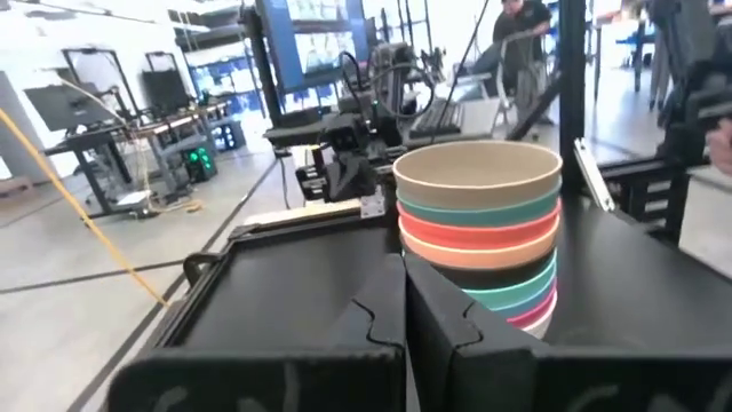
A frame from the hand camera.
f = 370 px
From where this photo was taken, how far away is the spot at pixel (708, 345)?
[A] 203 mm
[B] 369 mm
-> B
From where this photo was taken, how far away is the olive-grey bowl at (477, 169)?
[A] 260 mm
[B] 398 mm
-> B
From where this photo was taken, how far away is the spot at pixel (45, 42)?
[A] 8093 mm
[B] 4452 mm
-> B
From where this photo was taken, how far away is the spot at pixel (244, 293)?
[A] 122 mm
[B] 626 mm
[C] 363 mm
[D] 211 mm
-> B
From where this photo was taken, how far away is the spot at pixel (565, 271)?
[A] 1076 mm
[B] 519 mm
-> B
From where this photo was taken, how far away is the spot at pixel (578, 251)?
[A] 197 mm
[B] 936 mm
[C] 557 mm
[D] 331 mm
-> C
